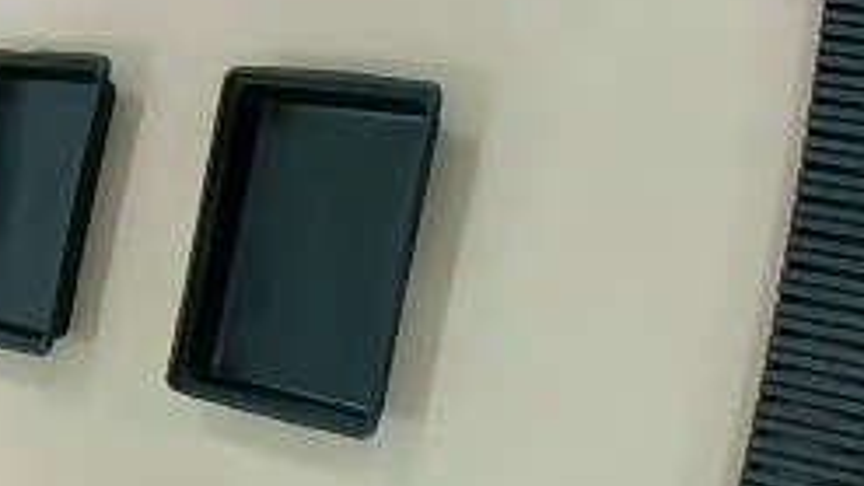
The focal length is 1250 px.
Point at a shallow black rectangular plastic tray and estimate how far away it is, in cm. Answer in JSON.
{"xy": [316, 180], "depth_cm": 69.5}
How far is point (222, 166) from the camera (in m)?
0.698
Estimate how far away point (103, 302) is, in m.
0.771
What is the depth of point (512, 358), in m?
0.640
